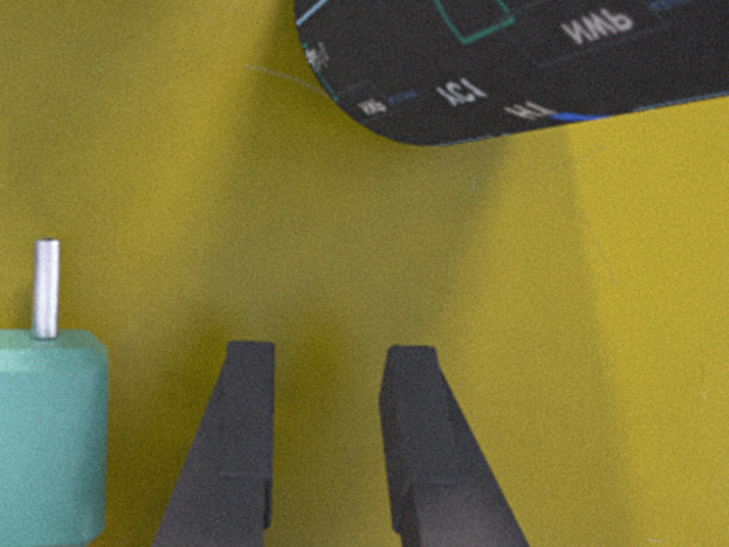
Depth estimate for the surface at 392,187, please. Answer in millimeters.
143
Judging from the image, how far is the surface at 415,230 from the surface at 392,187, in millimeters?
10
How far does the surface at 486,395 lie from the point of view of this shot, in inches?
6.1
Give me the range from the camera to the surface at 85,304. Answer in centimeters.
12.4
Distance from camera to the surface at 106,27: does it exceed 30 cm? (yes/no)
no
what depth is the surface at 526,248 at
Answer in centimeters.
15.5
